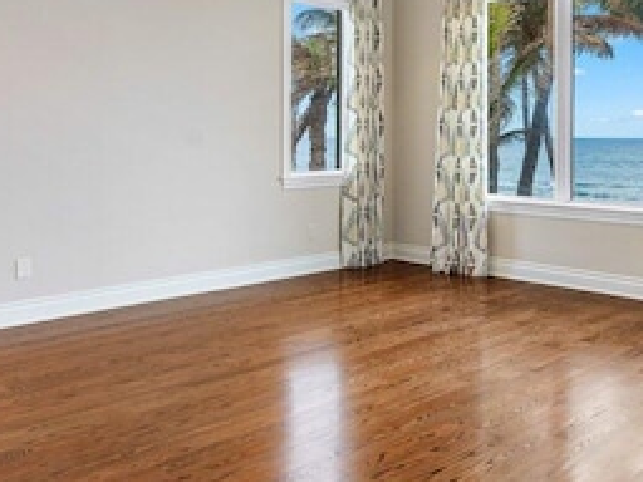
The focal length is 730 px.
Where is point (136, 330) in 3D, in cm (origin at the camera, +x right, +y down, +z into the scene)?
(-105, 49, 472)

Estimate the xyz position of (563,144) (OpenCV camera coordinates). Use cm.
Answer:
(190, -75, 543)

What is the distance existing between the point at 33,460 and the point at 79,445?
0.53ft

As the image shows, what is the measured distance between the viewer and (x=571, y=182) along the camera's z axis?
17.8ft

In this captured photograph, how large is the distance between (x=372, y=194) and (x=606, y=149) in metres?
2.11

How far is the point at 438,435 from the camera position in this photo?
2963mm

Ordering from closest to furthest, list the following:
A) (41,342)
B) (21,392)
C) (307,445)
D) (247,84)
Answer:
(307,445)
(21,392)
(41,342)
(247,84)

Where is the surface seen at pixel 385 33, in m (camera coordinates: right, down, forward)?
(0.59, -1.89, 6.45)

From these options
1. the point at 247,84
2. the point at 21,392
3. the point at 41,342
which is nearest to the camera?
the point at 21,392

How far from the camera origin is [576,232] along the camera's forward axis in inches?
210

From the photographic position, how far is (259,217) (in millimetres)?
5947

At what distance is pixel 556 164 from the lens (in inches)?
216

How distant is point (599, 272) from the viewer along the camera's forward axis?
5.20 m

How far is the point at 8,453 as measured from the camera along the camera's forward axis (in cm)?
309

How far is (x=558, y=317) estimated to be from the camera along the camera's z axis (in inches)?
181

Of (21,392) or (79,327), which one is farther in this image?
(79,327)

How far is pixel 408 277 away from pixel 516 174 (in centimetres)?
123

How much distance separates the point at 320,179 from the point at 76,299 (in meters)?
2.07

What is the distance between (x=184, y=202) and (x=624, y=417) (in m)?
3.53

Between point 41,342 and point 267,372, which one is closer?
point 267,372

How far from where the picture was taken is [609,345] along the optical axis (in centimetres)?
398

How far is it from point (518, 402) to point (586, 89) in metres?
3.04

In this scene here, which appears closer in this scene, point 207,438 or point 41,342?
point 207,438
